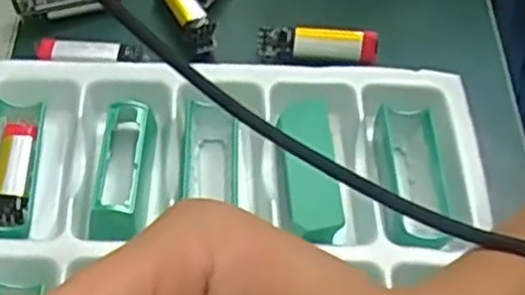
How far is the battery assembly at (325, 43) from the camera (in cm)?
42.0
